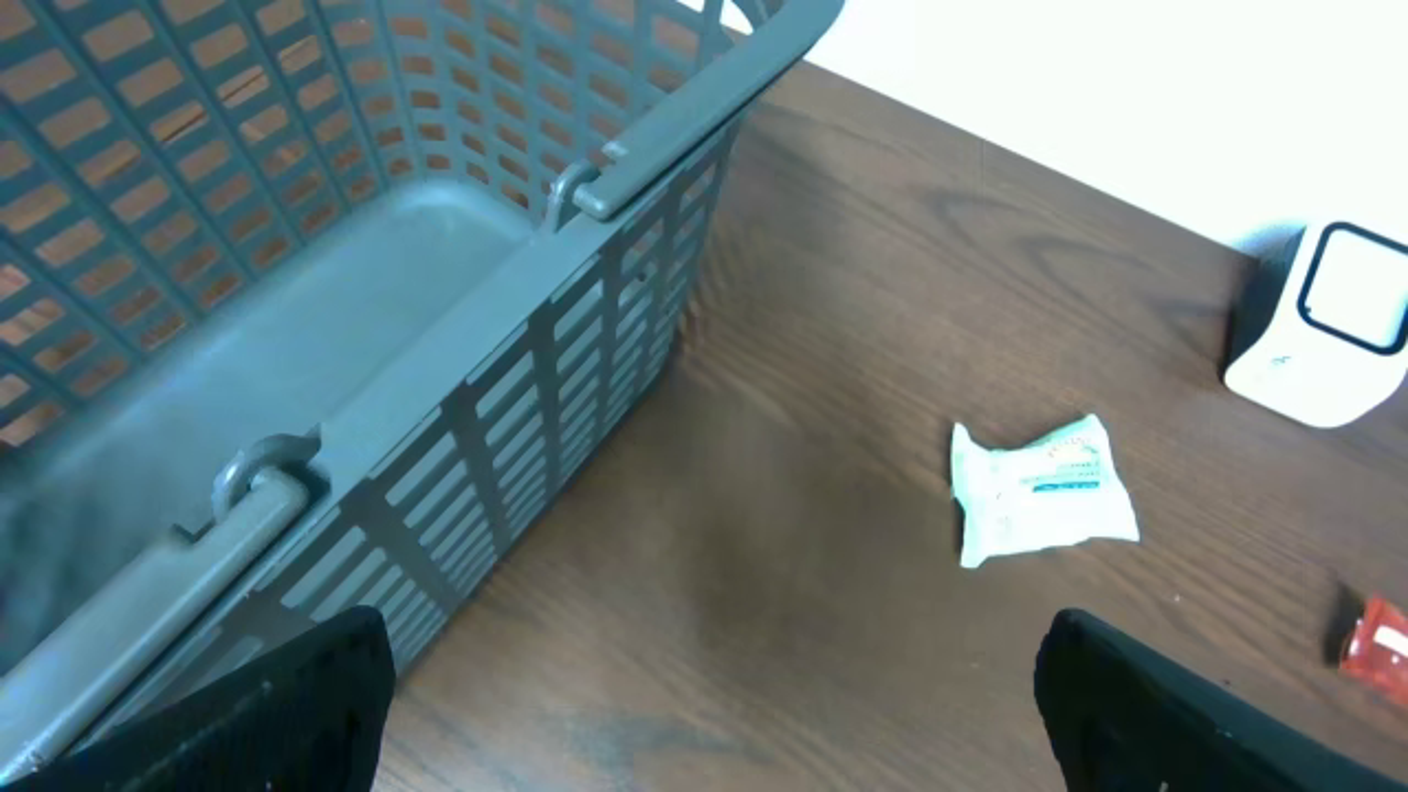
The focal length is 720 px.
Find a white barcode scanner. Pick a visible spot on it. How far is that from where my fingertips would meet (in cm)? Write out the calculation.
Where the fingertips would meet: pixel (704, 650), depth ≈ 9.5 cm
White barcode scanner: pixel (1316, 361), depth ≈ 47.3 cm
Forward = object depth − fingertip depth = 47.3 − 9.5 = 37.8 cm
Right of the fingertips ≈ 40.6 cm
Down from the fingertips ≈ -5.7 cm
Straight-line distance = √(forward² + right² + down²) = √(37.8² + 40.6² + (-5.7)²) = 55.8 cm
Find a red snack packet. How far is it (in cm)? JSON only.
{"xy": [1376, 647], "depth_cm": 42.7}
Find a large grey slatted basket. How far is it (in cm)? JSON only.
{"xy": [359, 201], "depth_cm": 48.1}
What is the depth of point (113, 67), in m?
0.317
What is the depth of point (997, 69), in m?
0.582
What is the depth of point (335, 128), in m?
0.431
